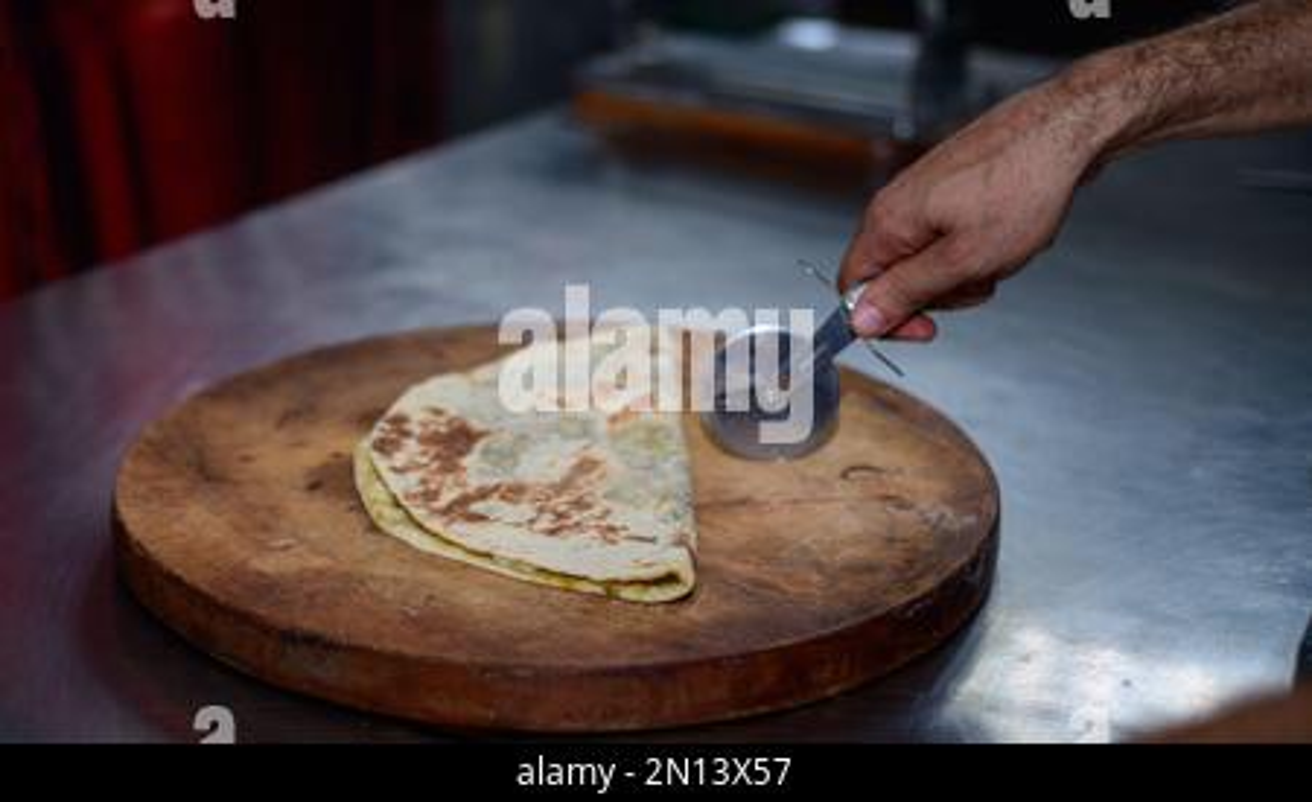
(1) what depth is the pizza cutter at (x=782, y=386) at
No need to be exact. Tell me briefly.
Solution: From the viewpoint of this photo, the pizza cutter at (x=782, y=386) is 4 ft away.
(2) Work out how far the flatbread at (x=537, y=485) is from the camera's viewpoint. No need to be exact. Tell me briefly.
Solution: From the lens, the flatbread at (x=537, y=485) is about 4 ft away.
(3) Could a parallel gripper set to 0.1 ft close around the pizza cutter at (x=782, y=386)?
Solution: nope
